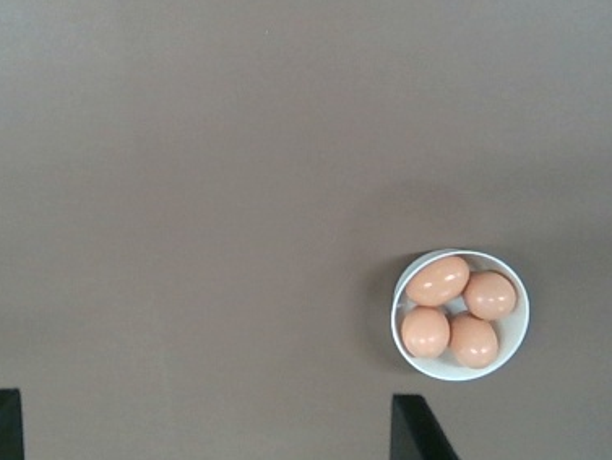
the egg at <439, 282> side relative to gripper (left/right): right
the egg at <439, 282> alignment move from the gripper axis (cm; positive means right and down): [17, 7]
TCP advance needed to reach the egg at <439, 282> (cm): 37
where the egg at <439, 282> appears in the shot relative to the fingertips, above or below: above
